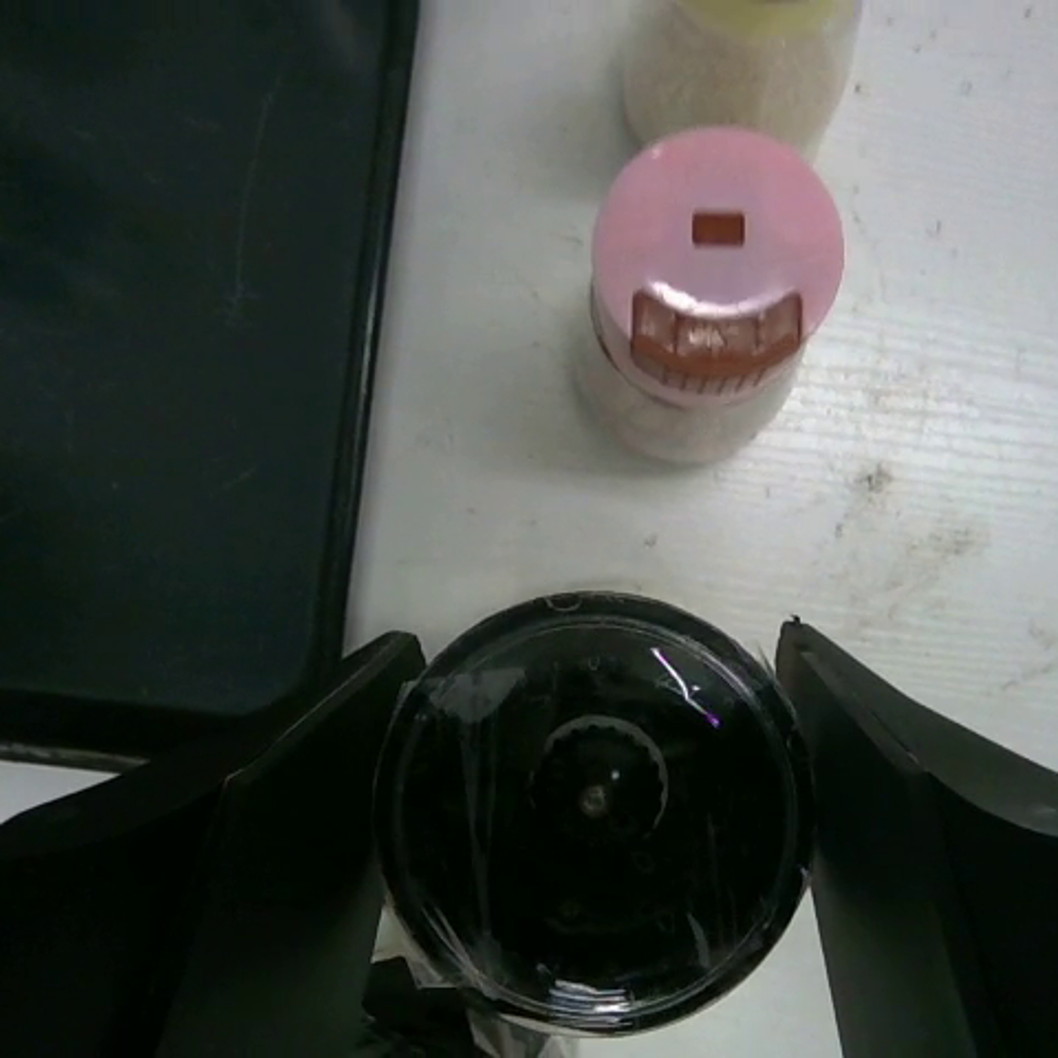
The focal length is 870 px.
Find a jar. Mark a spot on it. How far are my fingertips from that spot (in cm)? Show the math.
Where the fingertips would meet: pixel (598, 649), depth ≈ 14.9 cm
Jar: pixel (719, 232), depth ≈ 15.7 cm
Forward = object depth − fingertip depth = 15.7 − 14.9 = 0.8 cm
Right of the fingertips ≈ 2.2 cm
Down from the fingertips ≈ -7.5 cm
Straight-line distance = √(forward² + right² + down²) = √(0.8² + 2.2² + (-7.5)²) = 7.9 cm
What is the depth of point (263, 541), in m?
0.26
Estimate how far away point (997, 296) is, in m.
0.27
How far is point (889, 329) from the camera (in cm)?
26.5
